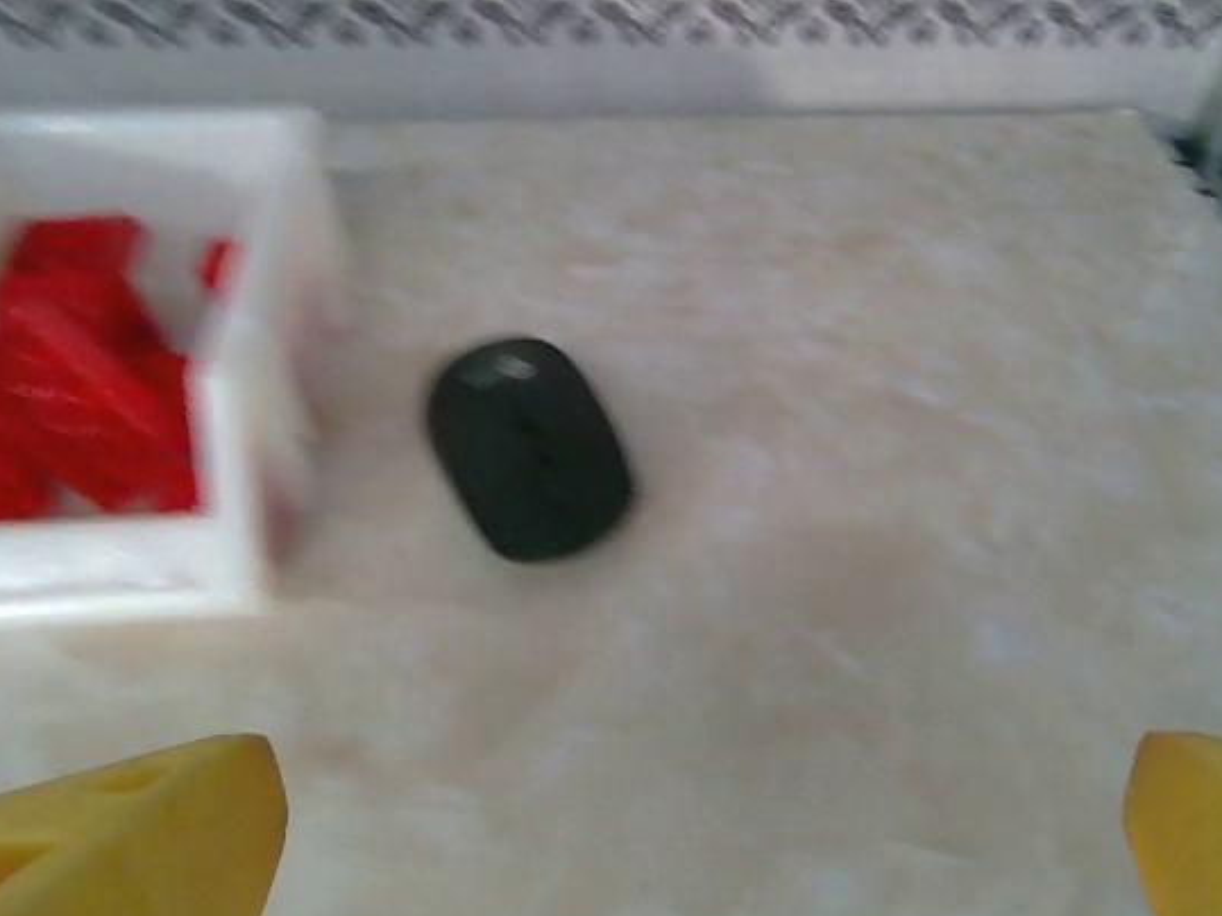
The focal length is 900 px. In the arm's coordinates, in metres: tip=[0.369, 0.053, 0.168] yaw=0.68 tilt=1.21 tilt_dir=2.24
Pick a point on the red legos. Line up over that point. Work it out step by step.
Red legos: at (80, 400)
Going straight down, the gripper lands: below the image
Error right in the image ≈ -0.190 m
Error up in the image ≈ 0.160 m
Image right, in the arm's axes = (cos(yaw), sin(yaw)) = (cos(0.68), sin(0.68)) = (0.778, 0.629)
Image up, in the arm's axes = (-sin(yaw), cos(yaw)) = (-0.629, 0.778)
Move = error right · image right + error up · image up = -0.190 · (0.778, 0.629) + 0.160 · (-0.629, 0.778) = (-0.248, 0.005) m
New position = tip + move = (0.369, 0.053) + (-0.248, 0.005) = (0.121, 0.058) m
Distance to move = √((-0.248)² + 0.005²) = 0.248 m
Lined up before moving (within 0.02 m)? 0.248 ≥ 0.02, so no
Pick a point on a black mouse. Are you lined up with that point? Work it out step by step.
Black mouse: at (529, 447)
Going straight down, the gripper lands: below the image
Error right in the image ≈ -0.054 m
Error up in the image ≈ 0.161 m
Image right, in the arm's axes = (cos(yaw), sin(yaw)) = (cos(0.68), sin(0.68)) = (0.778, 0.629)
Image up, in the arm's axes = (-sin(yaw), cos(yaw)) = (-0.629, 0.778)
Move = error right · image right + error up · image up = -0.054 · (0.778, 0.629) + 0.161 · (-0.629, 0.778) = (-0.143, 0.091) m
New position = tip + move = (0.369, 0.053) + (-0.143, 0.091) = (0.226, 0.144) m
Distance to move = √((-0.143)² + 0.091²) = 0.169 m
Lined up (within 0.02 m)? 0.169 ≥ 0.02, so no
